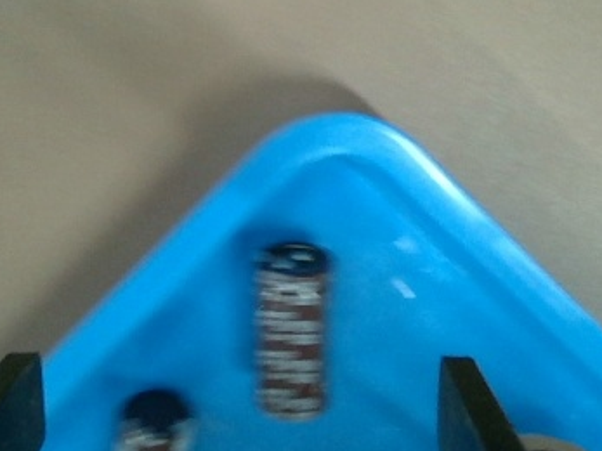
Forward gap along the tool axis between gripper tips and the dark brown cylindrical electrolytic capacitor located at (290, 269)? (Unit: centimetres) 7.3
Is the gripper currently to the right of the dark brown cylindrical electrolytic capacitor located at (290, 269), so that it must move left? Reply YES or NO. NO
